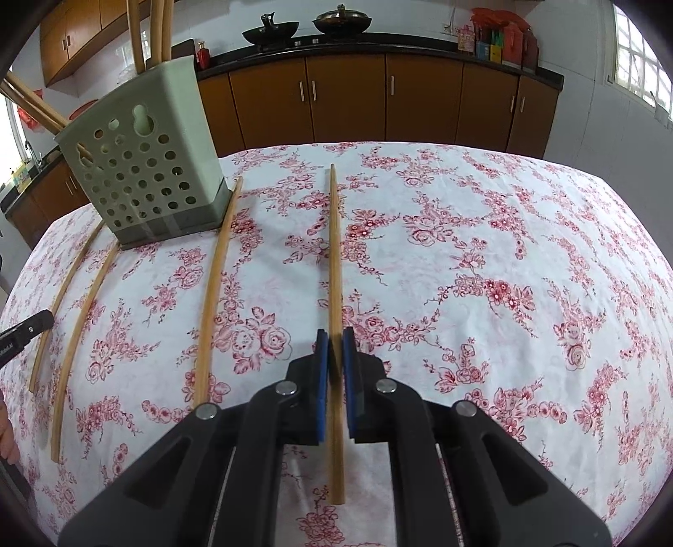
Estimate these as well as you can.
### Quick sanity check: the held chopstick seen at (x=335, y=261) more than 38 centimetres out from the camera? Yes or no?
no

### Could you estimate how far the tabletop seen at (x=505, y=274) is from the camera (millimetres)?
Looks like 152 millimetres.

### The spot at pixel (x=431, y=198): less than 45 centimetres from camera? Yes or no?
yes

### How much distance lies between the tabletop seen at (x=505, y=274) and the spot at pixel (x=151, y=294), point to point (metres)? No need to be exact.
My estimate is 0.26 metres.

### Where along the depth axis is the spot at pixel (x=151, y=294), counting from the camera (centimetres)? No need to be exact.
It's roughly 16 centimetres from the lens.

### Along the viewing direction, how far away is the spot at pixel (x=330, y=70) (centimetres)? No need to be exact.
That's 93 centimetres.

